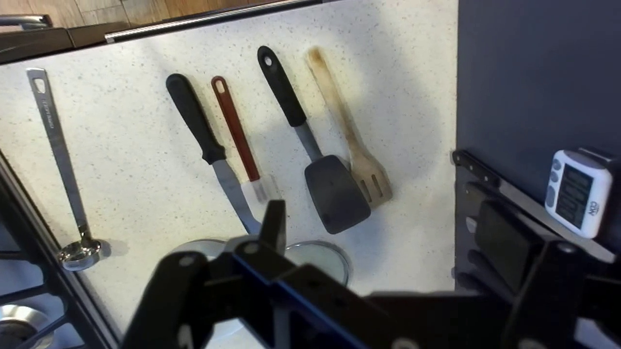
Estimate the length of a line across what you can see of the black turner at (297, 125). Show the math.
True size: about 29.0 cm
Edges: (257, 52), (352, 226)
Size in the image = sqrt((352 - 257)^2 + (226 - 52)^2) = 198 px
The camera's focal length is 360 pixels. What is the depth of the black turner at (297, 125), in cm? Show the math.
Depth = focal length * true size / size in the image = 360 * 29.0 / 198 = 52.7 cm
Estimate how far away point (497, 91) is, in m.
0.480
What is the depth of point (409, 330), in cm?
7.4
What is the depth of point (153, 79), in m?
0.473
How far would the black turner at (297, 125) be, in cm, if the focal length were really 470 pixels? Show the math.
Depth = focal length * true size / size in the image = 470 * 29.0 / 198 = 68.8 cm
